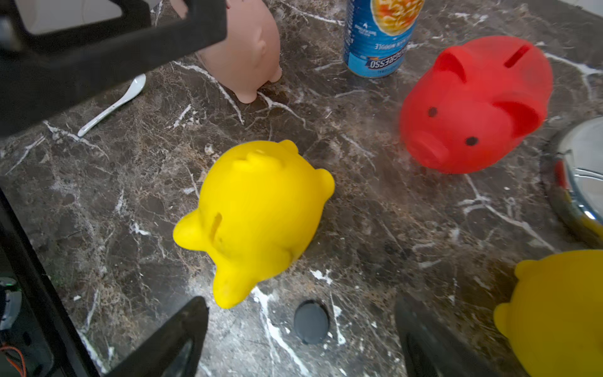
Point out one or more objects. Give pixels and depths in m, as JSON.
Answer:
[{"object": "loose black plug", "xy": [311, 322], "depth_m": 0.204}, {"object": "white spoon", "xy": [114, 104], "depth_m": 0.317}]

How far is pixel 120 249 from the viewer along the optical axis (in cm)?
25.5

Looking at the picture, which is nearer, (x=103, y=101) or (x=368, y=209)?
(x=368, y=209)

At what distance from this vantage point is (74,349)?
226 mm

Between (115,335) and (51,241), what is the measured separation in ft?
0.493

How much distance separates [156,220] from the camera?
26.1 cm

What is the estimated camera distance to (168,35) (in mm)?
73

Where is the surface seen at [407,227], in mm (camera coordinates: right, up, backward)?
(115, -40, -228)

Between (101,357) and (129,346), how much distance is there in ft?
0.103

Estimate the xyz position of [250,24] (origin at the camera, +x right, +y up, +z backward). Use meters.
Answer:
(-0.052, 0.159, -0.220)

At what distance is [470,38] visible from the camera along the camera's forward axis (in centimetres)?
29.5

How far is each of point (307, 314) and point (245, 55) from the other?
26.0 cm

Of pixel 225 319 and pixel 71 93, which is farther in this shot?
pixel 225 319

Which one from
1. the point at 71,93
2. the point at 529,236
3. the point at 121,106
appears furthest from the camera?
the point at 121,106

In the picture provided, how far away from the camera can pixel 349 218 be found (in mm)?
237

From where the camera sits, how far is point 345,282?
218 mm

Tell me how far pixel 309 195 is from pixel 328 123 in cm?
14.9

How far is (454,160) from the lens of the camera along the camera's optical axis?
0.605 ft
